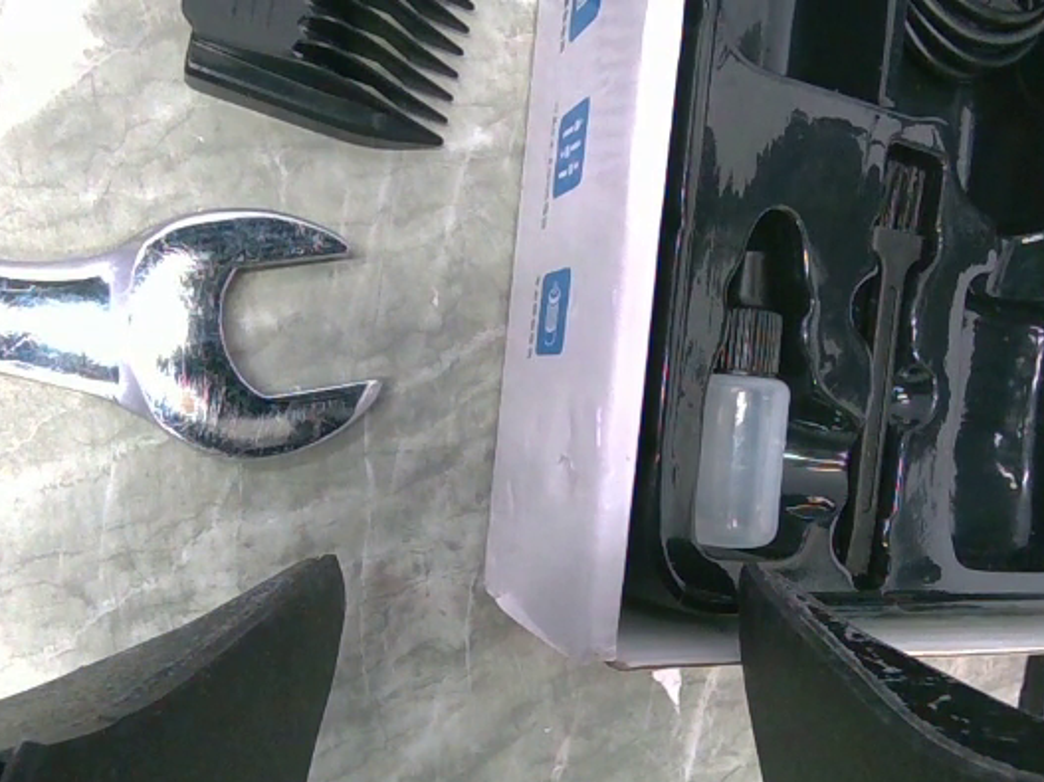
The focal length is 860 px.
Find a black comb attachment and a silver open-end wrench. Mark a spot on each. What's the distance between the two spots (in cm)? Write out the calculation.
Black comb attachment: at (331, 64), depth: about 15.9 cm
Silver open-end wrench: at (100, 325), depth: about 15.1 cm
Difference across the image: about 6.4 cm
Depth difference = 15.9 - 15.1 = 0.8 cm
Total distance = sqrt(difference across the image^2 + depth difference^2) = sqrt(6.4^2 + 0.8^2) = 6.4 cm
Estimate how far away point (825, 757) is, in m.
0.10
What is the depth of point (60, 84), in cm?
15.1
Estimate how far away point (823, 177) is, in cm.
15.4
